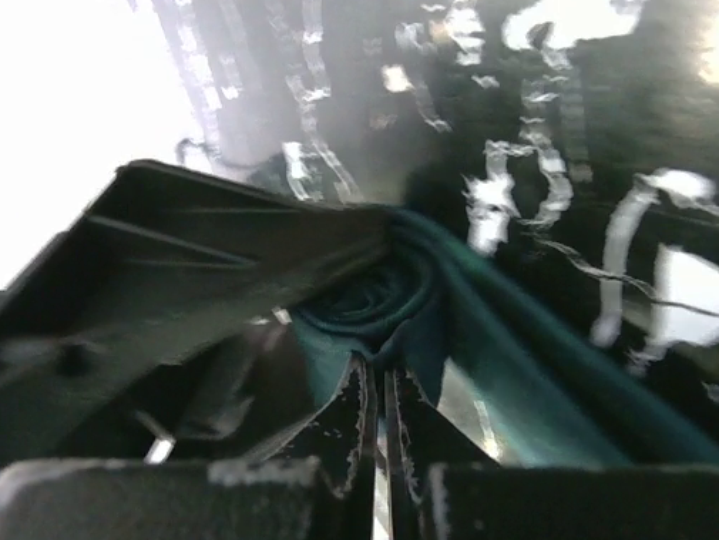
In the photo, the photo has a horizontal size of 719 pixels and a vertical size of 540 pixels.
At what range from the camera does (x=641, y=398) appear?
0.344ft

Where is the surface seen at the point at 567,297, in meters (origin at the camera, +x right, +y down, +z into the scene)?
(0.043, 0.006, 0.114)

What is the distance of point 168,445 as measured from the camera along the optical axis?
6.78 inches

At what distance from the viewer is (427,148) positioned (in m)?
0.134

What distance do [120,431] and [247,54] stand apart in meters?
0.136

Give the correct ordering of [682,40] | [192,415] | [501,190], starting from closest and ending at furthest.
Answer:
[682,40]
[501,190]
[192,415]

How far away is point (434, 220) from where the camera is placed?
0.482 feet

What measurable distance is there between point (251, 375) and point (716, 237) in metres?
0.145

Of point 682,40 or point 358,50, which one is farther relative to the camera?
point 358,50

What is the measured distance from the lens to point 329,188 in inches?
7.93

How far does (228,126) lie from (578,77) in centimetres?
21.7

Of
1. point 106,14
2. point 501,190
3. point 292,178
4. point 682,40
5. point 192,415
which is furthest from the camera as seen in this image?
point 106,14

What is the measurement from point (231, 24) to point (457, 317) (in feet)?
0.455

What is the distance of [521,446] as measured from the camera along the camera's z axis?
15.4cm

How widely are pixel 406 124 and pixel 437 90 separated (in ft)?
0.060

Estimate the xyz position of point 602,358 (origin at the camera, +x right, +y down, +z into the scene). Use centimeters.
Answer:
(5.0, 1.8, 11.2)

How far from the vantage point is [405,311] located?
14.0 cm

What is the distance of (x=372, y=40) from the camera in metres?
0.132

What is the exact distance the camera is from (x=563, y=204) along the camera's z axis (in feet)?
0.338

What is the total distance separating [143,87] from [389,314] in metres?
0.366

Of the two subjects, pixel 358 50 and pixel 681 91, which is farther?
pixel 358 50

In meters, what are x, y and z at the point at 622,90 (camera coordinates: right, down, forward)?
(0.039, -0.026, 0.081)
